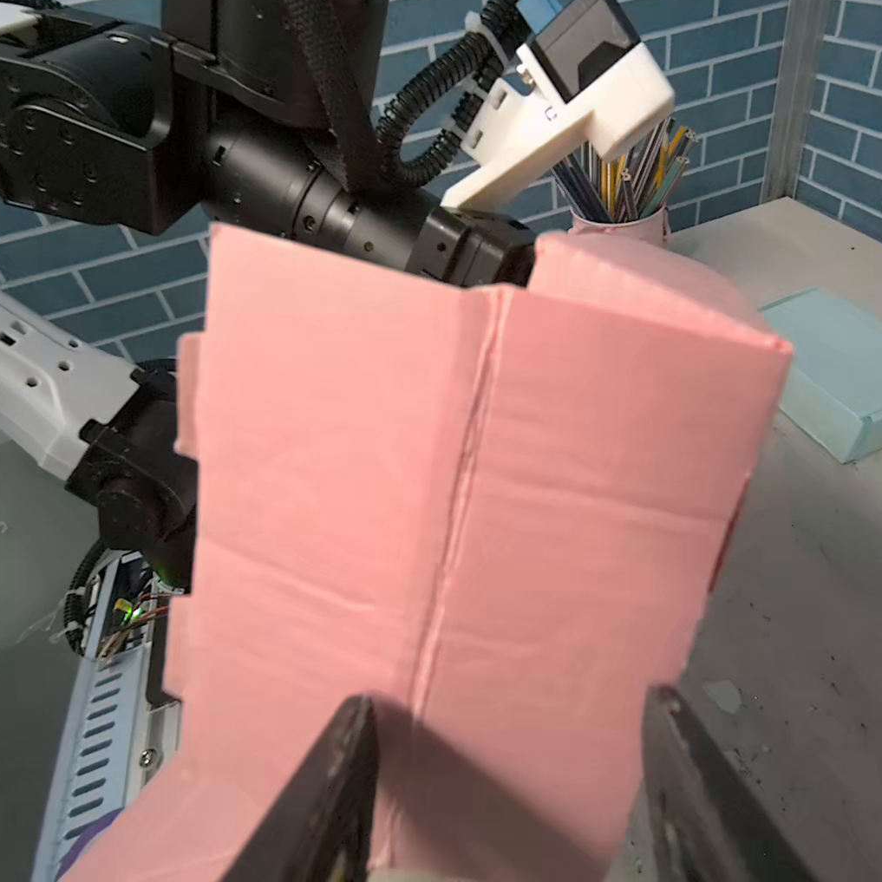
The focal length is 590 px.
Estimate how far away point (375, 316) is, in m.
0.09
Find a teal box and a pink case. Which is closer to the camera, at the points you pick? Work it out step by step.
Teal box: pixel (871, 385), depth ≈ 46.1 cm
Pink case: pixel (478, 460), depth ≈ 8.6 cm
Compare the depths: 8.6 < 46.1
Closer: pink case
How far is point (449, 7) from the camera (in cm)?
59.0
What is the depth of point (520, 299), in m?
0.08
